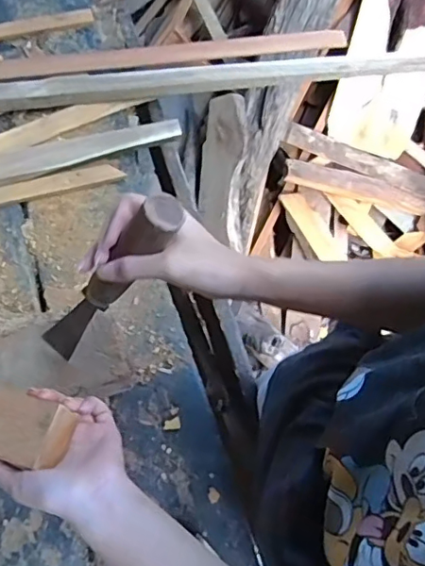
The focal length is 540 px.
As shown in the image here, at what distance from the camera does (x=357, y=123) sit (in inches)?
54.18

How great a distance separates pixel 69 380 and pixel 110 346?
0.056 meters

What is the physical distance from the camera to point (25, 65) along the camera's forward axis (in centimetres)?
85.7

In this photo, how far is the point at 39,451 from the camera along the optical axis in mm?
390

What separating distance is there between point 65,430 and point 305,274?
0.218 meters

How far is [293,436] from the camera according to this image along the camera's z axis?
424mm

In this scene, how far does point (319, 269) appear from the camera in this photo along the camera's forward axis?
0.414 m

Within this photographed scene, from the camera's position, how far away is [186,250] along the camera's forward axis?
15.38 inches

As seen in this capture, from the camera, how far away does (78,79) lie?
0.852m

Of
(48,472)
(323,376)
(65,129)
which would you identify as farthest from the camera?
(65,129)

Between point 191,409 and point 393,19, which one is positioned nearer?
point 191,409

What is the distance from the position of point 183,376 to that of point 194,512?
17.2cm

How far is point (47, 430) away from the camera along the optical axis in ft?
1.296

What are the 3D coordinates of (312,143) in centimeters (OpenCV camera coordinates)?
(23.8, -33.7, 131.3)

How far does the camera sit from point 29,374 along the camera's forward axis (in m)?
0.560

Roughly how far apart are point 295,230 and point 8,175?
767mm

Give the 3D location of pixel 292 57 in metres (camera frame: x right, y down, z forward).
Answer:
(0.130, -0.375, 0.897)

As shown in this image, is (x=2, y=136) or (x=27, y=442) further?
(x=2, y=136)

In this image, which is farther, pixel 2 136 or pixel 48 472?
pixel 2 136

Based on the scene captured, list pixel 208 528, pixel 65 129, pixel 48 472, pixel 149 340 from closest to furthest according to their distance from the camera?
1. pixel 48 472
2. pixel 208 528
3. pixel 149 340
4. pixel 65 129

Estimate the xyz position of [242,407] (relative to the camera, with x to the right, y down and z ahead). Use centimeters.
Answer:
(4.2, 18.5, 80.0)

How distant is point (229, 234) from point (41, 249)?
62.2 cm

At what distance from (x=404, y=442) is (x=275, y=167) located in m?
1.224
